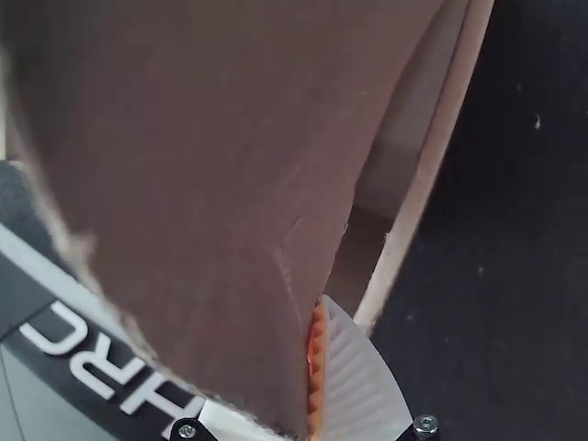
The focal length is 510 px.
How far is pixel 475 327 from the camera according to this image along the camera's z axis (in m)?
0.230

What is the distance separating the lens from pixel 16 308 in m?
0.349

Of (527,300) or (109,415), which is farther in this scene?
(109,415)

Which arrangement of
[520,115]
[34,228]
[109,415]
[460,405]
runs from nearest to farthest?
[520,115] < [460,405] < [109,415] < [34,228]

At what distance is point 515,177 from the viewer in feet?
0.653

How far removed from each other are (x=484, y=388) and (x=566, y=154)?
0.128 meters

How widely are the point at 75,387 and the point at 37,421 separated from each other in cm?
4.5

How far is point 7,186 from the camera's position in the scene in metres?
0.348

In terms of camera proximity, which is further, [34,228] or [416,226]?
[34,228]

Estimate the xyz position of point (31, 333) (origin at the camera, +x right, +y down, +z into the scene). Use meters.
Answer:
(-0.210, 0.079, 0.334)

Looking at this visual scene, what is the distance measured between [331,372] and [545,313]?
14.2 centimetres

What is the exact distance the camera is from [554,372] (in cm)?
22.0

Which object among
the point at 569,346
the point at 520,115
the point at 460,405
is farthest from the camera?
the point at 460,405

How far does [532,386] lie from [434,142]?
13.7cm

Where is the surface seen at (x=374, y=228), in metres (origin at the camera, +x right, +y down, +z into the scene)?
(0.034, -0.001, 0.233)

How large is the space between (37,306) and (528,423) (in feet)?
1.188

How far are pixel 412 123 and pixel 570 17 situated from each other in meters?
0.090

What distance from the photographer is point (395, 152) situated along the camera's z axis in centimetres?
21.6

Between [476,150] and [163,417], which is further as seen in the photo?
[163,417]

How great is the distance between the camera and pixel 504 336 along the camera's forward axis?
8.87 inches

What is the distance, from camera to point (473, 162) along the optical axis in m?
0.204

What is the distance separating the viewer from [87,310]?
352 millimetres

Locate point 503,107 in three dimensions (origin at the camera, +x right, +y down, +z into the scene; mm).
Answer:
(85, -52, 191)
